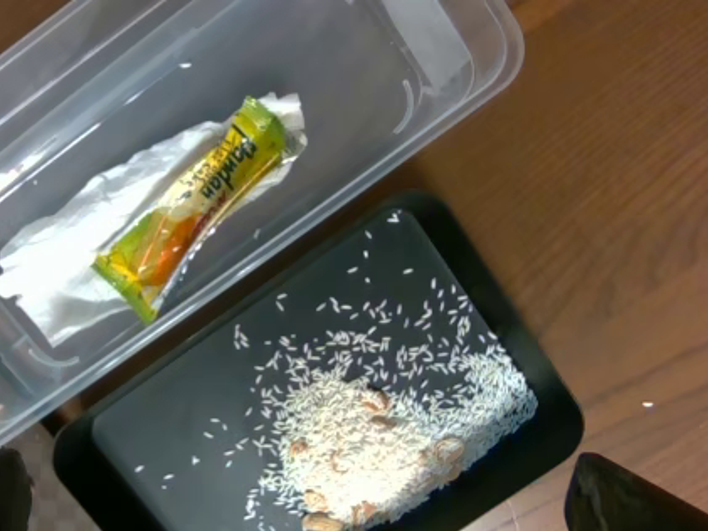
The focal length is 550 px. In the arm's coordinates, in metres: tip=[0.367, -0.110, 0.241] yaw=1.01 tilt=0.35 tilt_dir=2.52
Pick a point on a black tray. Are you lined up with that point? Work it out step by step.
Black tray: at (170, 523)
Spot straight below the gripper: (285, 323)
Offset right in the picture ≈ -0.076 m
Offset up in the picture ≈ -0.135 m
Picture right, in the arm's axes = (cos(yaw), sin(yaw)) = (cos(1.01), sin(1.01)) = (0.532, 0.847)
Picture up, in the arm's axes = (-sin(yaw), cos(yaw)) = (-0.847, 0.532)
Move = offset right × picture right + offset up × picture up = -0.076 × (0.532, 0.847) + (-0.135) × (-0.847, 0.532) = (0.074, -0.136) m
Target = tip + move = (0.367, -0.110) + (0.074, -0.136) = (0.441, -0.246) m
Distance to move = √(0.074² + (-0.136)²) = 0.155 m
Lined up (within 0.02 m)? 0.155 ≥ 0.02, so no
